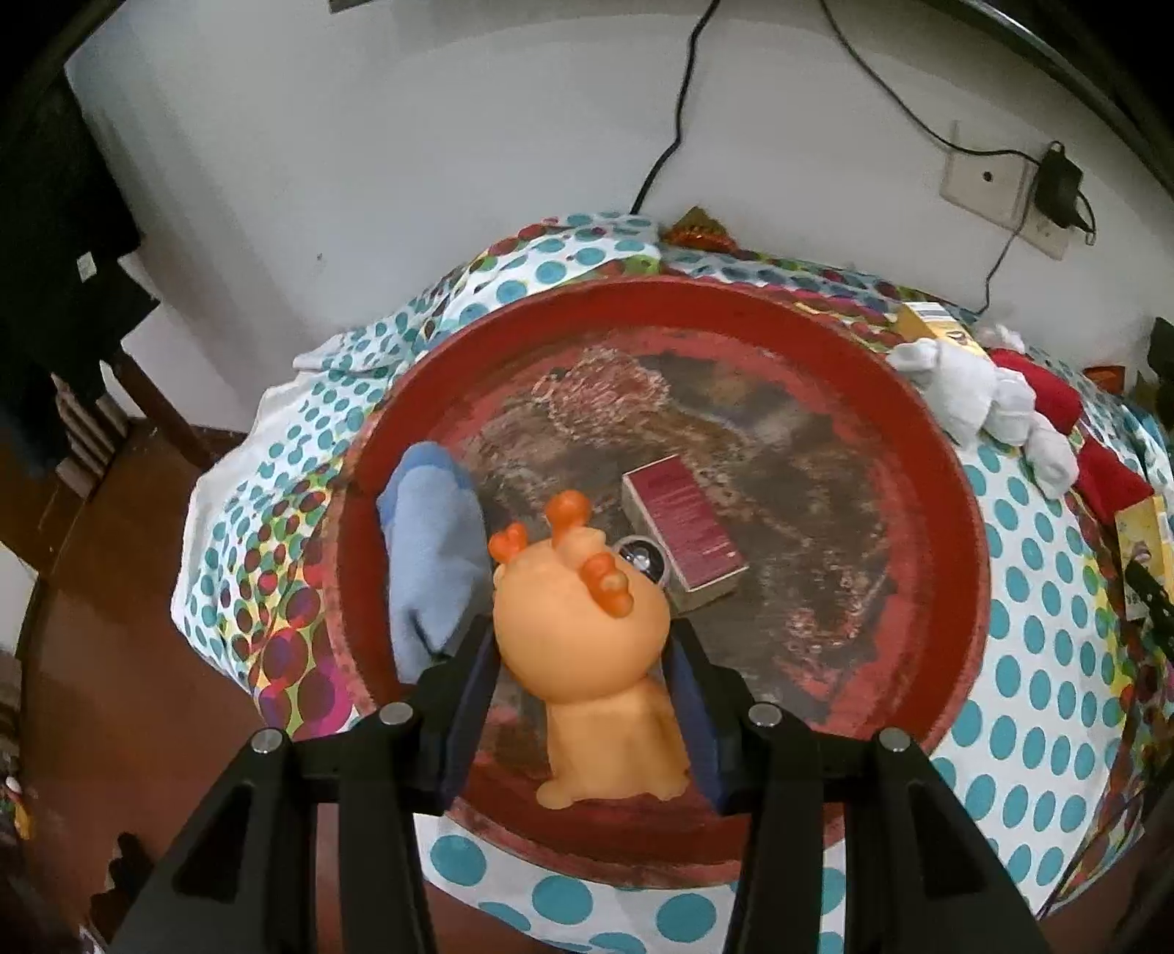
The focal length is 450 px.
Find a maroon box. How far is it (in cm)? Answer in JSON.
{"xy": [666, 505], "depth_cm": 19.0}
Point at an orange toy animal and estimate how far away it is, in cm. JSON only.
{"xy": [580, 624], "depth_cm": 9.7}
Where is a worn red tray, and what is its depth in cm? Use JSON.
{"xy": [829, 475], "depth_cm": 22.6}
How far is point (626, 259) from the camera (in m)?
0.320
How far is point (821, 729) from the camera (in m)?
0.157
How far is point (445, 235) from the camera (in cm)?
44.6
